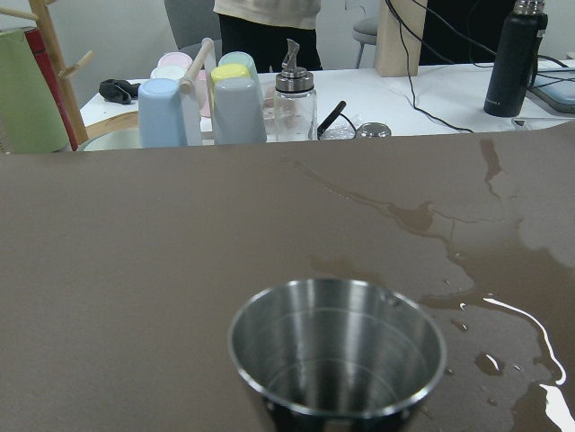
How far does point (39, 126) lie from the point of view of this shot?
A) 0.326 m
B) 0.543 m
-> B
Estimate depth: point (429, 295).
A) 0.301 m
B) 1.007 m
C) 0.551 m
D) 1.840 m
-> A
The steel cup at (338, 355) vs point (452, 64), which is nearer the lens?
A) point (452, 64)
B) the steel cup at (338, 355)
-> B
